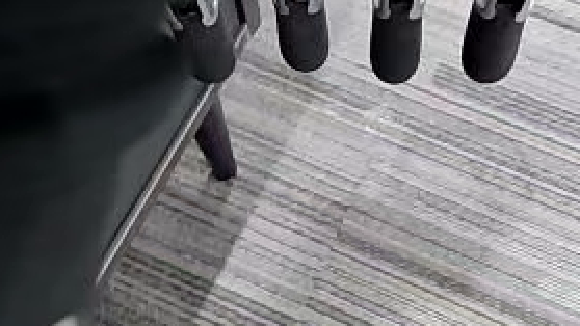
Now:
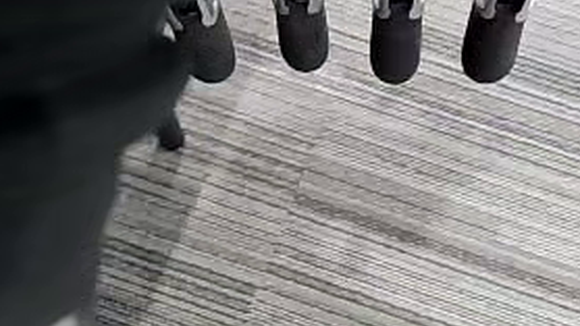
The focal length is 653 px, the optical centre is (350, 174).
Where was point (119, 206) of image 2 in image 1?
[167, 229]
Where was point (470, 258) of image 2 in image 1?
[508, 309]
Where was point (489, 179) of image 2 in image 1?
[531, 231]
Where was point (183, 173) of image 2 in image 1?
[233, 203]
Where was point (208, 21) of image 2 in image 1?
on the gripper
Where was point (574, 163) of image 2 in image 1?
out of view
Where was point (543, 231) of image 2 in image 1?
out of view
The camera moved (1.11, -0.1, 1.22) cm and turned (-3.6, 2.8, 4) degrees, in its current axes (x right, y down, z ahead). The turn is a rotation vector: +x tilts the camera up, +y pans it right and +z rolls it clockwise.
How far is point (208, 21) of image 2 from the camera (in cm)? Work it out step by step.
Same point in image 1: it moves with the camera, so can't triangulate
Depth ≈ 19.2 cm
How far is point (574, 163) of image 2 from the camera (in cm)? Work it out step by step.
Same point in image 1: out of view, so can't triangulate
Depth ≈ 62.9 cm
